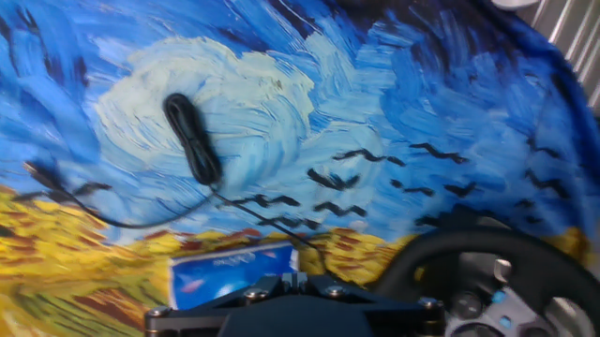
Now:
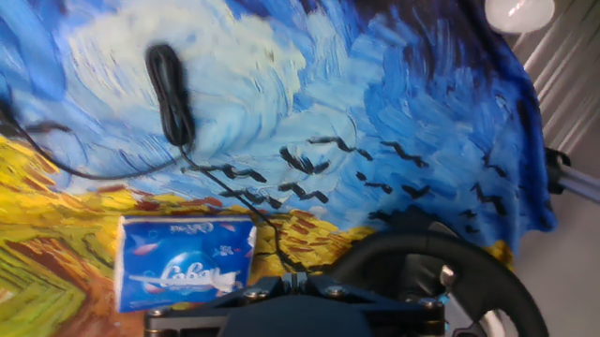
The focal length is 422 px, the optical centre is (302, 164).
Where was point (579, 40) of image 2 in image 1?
out of view
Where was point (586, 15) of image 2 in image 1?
out of view
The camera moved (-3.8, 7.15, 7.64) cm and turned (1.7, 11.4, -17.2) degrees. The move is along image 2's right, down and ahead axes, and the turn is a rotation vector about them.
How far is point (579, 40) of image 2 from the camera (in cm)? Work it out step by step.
Match in image 1: out of view, so can't triangulate
Estimated depth ≈ 59.4 cm
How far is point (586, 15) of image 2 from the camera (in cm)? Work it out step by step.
Match in image 1: out of view, so can't triangulate
Estimated depth ≈ 58.3 cm
